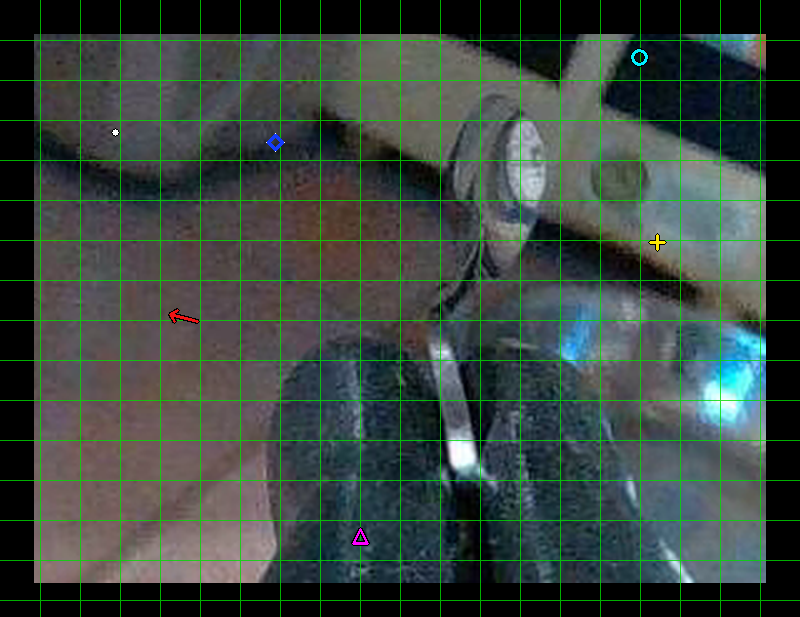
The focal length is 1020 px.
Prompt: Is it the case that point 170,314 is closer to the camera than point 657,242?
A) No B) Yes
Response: B

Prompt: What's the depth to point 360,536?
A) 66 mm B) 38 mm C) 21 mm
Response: A

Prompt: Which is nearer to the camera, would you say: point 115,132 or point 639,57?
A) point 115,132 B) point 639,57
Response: A

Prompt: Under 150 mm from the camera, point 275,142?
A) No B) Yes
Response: A

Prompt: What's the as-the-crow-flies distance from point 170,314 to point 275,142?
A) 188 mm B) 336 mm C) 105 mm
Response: C

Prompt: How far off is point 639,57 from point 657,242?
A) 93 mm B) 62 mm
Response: B

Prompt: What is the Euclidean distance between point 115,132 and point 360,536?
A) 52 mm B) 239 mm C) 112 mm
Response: B

